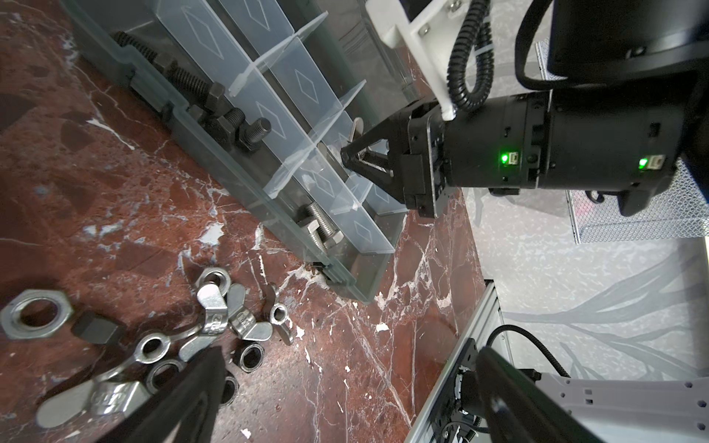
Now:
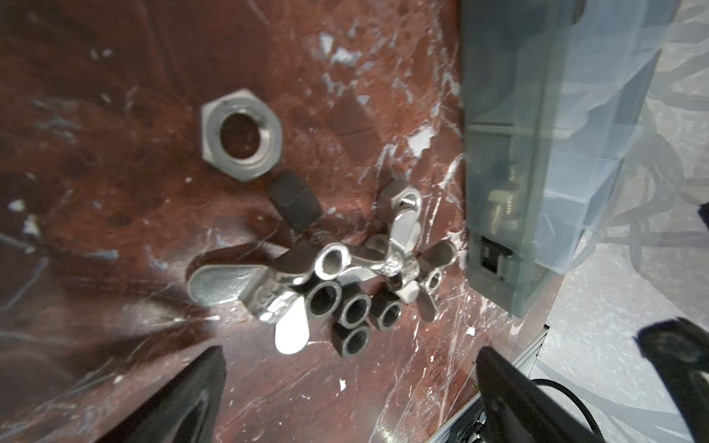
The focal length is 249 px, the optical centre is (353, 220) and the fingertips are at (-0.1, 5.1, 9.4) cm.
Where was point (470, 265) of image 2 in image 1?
[327, 283]
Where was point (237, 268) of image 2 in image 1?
[72, 390]
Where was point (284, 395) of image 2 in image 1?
out of view
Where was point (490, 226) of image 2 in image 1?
[314, 251]
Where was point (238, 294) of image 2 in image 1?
[81, 406]
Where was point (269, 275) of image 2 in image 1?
[98, 382]
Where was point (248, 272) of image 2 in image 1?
[82, 388]
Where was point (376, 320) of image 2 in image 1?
[239, 367]
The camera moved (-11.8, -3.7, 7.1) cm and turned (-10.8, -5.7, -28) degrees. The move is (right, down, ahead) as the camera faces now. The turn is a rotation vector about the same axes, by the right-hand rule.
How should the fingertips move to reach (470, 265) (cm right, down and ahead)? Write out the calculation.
Match in image 1: (327, 283)
Lens distortion: small
Corrected for the turn = (327, 283) rotated by (10.8, 5.7, 28) degrees = (337, 223)
Shift in x = 337 - 470 = -133 px
Pixels from centre = 337 - 353 = -16 px
Depth = (focal length * move right - pixels from centre * move ahead) / shift = (249 * (-11.8) - (-16) * 7.1) / (-133) = (-2938.2 - (-113.6)) / (-133) = -2824.6 / (-133) = 21.2 cm
Right of the camera ~ 10.0 cm
Down from the camera ~ 3.6 cm
Offset = (right, down, depth) - fingertips = (10.0, 3.6, 21.2) - (-0.1, 5.1, 9.4) = (10.1, -1.5, 11.8) cm
Between the fingers? no
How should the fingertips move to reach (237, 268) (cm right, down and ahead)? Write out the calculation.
Match in image 1: (72, 390)
Lens distortion: small
Corrected for the turn = (72, 390) rotated by (10.8, 5.7, 28) degrees = (106, 199)
Shift in x = 106 - 237 = -131 px
Pixels from centre = 106 - 353 = -247 px
Depth = (focal length * move right - pixels from centre * move ahead) / shift = (249 * (-11.8) - (-247) * 7.1) / (-131) = (-2938.2 - (-1753.7)) / (-131) = -1184.5 / (-131) = 9.0 cm
Right of the camera ~ -4.2 cm
Down from the camera ~ 1.6 cm
Offset = (right, down, depth) - fingertips = (-4.2, 1.6, 9.0) - (-0.1, 5.1, 9.4) = (-4.1, -3.5, -0.4) cm
Between the fingers? no
